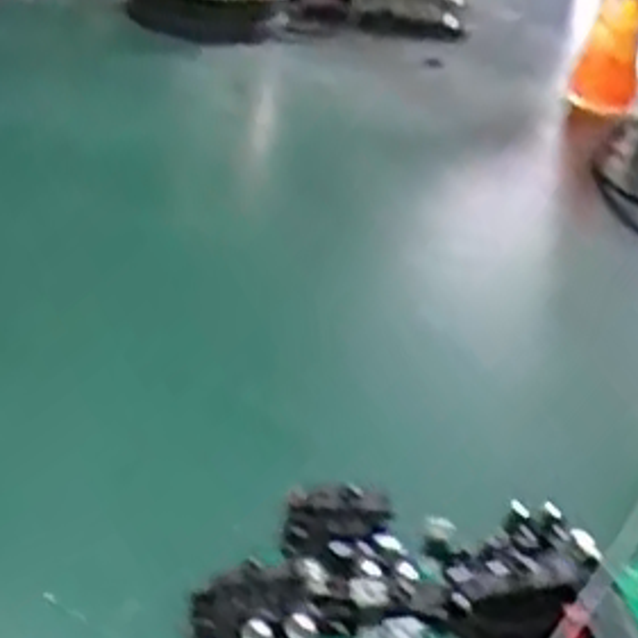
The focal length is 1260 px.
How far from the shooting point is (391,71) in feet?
3.67

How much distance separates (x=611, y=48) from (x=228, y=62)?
13.06 inches

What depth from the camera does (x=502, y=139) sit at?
4.151ft

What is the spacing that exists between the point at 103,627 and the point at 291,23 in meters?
0.85

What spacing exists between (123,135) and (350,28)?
27.6cm

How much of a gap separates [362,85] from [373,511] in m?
0.65

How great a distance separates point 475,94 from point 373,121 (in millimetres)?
154

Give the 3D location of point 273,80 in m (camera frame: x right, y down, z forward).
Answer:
(-0.044, -0.226, 1.213)

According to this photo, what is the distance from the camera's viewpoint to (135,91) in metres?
1.05

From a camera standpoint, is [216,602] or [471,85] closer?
[216,602]

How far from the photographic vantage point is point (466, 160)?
1.23 metres

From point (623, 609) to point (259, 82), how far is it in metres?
0.92

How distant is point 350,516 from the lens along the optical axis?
49.5 cm

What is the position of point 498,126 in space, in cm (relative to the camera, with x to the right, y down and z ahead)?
(17.5, -18.8, 125.6)

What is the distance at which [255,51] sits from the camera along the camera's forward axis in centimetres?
116.3

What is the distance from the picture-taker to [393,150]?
114.9 centimetres

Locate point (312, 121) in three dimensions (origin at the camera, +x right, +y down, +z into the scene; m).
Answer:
(-0.006, -0.166, 1.074)

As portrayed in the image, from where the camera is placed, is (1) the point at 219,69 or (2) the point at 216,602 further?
(1) the point at 219,69

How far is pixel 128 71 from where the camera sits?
1033 mm

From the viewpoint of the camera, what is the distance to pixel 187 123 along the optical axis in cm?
112.6
